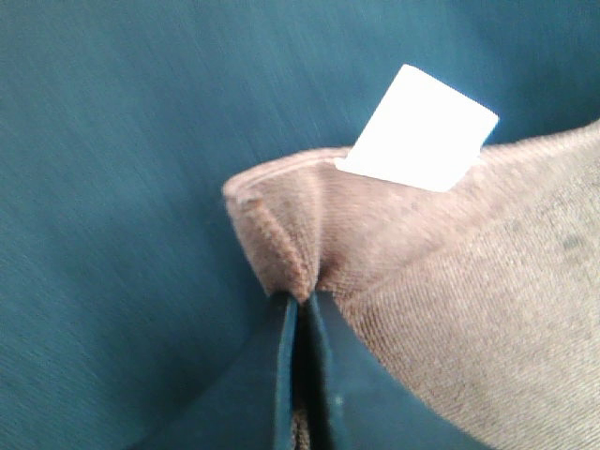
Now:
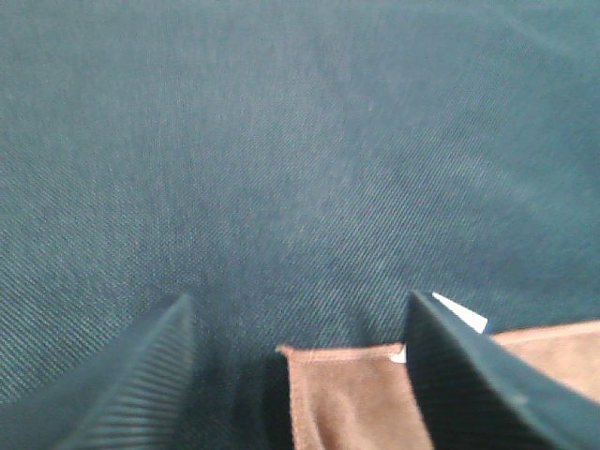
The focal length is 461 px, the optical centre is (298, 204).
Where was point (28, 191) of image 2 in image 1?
out of view
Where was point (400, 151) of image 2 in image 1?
out of view
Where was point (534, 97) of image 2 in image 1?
out of view
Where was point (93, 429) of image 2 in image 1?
on the gripper
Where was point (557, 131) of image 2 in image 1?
out of view
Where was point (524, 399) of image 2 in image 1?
on the gripper
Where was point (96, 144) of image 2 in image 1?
out of view
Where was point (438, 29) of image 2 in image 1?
out of view
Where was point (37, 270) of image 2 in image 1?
out of view
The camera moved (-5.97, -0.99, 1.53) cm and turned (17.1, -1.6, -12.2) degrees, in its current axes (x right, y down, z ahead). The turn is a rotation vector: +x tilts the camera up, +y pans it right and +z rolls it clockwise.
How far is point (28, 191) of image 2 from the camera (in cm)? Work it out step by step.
Match in image 1: out of view, so can't triangulate
Estimated depth ≈ 25.1 cm
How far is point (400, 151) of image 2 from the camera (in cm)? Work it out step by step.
Match in image 1: out of view, so can't triangulate
Estimated depth ≈ 30.4 cm
